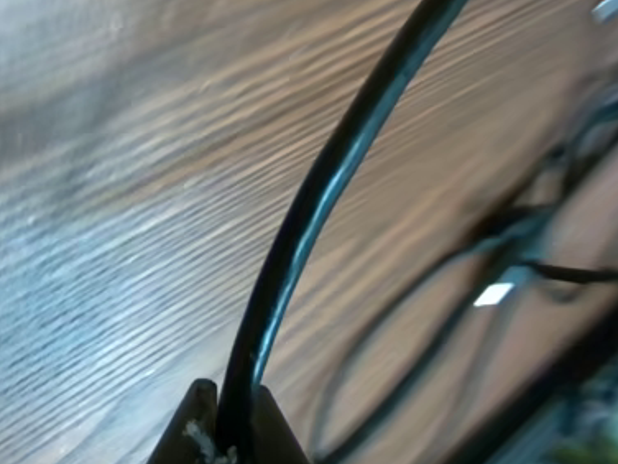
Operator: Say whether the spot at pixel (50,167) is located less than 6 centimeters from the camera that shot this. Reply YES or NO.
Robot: NO.
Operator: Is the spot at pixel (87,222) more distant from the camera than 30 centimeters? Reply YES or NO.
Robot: NO.
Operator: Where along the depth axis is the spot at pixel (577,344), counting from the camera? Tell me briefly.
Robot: The depth of the spot at pixel (577,344) is 39.5 centimeters.
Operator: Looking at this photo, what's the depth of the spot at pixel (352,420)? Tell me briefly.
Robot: From the lens, the spot at pixel (352,420) is about 25.0 centimeters away.
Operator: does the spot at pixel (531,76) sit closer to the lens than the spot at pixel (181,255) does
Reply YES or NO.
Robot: NO.
